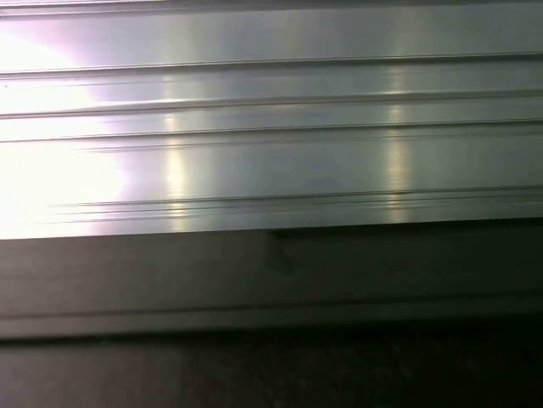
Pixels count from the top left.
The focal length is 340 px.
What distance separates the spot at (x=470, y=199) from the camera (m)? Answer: Approximately 0.239 m
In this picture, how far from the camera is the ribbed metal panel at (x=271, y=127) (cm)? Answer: Approximately 21.4 cm
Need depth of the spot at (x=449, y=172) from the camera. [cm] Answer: Approximately 23.3 cm
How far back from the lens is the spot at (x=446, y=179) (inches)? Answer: Approximately 9.2 in
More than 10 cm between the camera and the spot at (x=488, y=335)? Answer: Yes
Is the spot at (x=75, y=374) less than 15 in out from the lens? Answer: Yes
